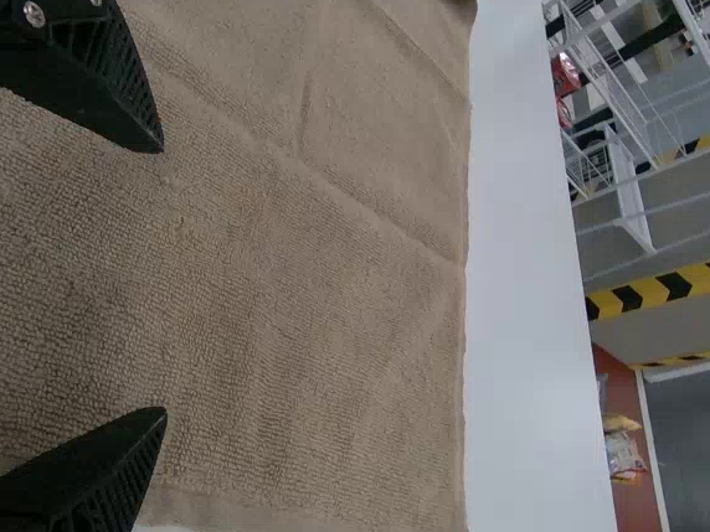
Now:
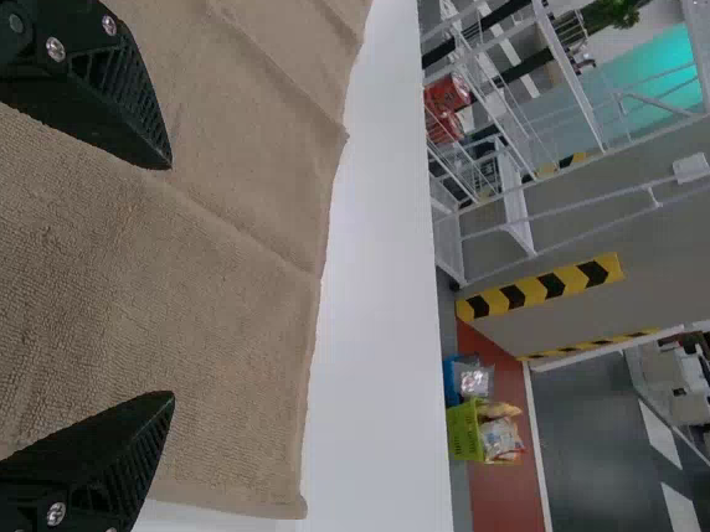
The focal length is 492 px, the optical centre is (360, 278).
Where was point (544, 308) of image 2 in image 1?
[665, 311]
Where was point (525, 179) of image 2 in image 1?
[641, 168]
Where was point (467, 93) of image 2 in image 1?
[577, 76]
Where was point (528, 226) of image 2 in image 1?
[645, 221]
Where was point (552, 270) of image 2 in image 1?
[675, 269]
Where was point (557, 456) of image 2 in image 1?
[679, 477]
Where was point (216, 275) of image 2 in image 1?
[361, 270]
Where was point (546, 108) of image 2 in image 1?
[665, 89]
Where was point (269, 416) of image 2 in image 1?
[426, 439]
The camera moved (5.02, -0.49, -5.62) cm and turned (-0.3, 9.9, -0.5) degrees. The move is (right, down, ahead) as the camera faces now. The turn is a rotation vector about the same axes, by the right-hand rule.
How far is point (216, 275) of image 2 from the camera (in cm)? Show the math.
Same point in image 1: (361, 270)
Lens distortion: small
With the camera's turn undone = (361, 270) rotated by (0.3, -9.9, 0.5) degrees = (275, 267)
Disparity in x = 275 - 216 = 59 px
Pixels from centre = 275 - 360 = -85 px
Depth = (focal length · move right - pixels from centre · move ahead) / disparity = (492 · 5.02 - (-85) · (-5.62)) / 59 = (2469.84 - 477.7) / 59 = 1992.14 / 59 = 33.8 cm
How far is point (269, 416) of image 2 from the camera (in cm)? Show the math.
Same point in image 1: (426, 439)
Lens distortion: small
With the camera's turn undone = (426, 439) rotated by (0.3, -9.9, 0.5) degrees = (339, 435)
Disparity in x = 339 - 269 = 70 px
Pixels from centre = 339 - 360 = -21 px
Depth = (focal length · move right - pixels from centre · move ahead) / disparity = (492 · 5.02 - (-21) · (-5.62)) / 70 = (2469.84 - 118.02) / 70 = 2351.82 / 70 = 33.6 cm
